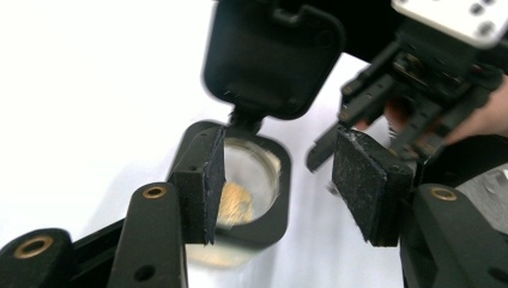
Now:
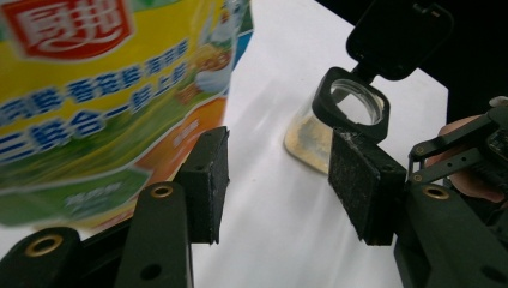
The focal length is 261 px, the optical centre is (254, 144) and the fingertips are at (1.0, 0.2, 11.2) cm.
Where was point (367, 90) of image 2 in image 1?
[255, 146]
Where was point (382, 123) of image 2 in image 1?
[280, 203]
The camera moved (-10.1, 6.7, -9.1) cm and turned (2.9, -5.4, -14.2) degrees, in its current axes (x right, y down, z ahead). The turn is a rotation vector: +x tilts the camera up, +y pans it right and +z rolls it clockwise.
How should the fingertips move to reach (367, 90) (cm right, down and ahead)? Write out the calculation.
Same point in image 1: (255, 146)
Lens distortion: small
Without the rotation = (255, 146) rotated by (-2.9, 5.4, 14.2) degrees = (277, 162)
Disparity in x = 277 - 367 = -90 px
Pixels from centre = 277 - 254 = 23 px
Depth = (focal length * move right - pixels from centre * move ahead) / disparity = (261 * (-10.1) - 23 * (-9.1)) / (-90) = (-2636.1 - (-209.3)) / (-90) = -2426.8 / (-90) = 27.0 cm
Right of the camera = (x - centre x) * depth / focal length = (367 - 254) * 27.0 / 261 = 11.7 cm
Down from the camera = (y - centre y) * depth / focal length = (90 - 144) * 27.0 / 261 = -5.6 cm
Offset = (right, down, depth) - fingertips = (11.7, -5.6, 27.0) - (1.0, 0.2, 11.2) = (10.7, -5.8, 15.8) cm
If I closed now, would that point be between the fingertips? no
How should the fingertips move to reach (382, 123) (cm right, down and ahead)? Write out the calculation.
Same point in image 1: (280, 203)
Lens distortion: small
Without the rotation = (280, 203) rotated by (-2.9, 5.4, 14.2) degrees = (288, 225)
Disparity in y = 225 - 123 = 102 px
Pixels from centre = 225 - 144 = 81 px
Depth = (focal length * move down - pixels from centre * move ahead) / disparity = (261 * 6.7 - 81 * (-9.1)) / 102 = (1748.7 - (-737.1)) / 102 = 2485.8 / 102 = 24.4 cm
Right of the camera = (x - centre x) * depth / focal length = (382 - 254) * 24.4 / 261 = 12.0 cm
Down from the camera = (y - centre y) * depth / focal length = (123 - 144) * 24.4 / 261 = -2.0 cm
Offset = (right, down, depth) - fingertips = (12.0, -2.0, 24.4) - (1.0, 0.2, 11.2) = (11.0, -2.2, 13.2) cm
If I closed now, would that point be between the fingertips? no
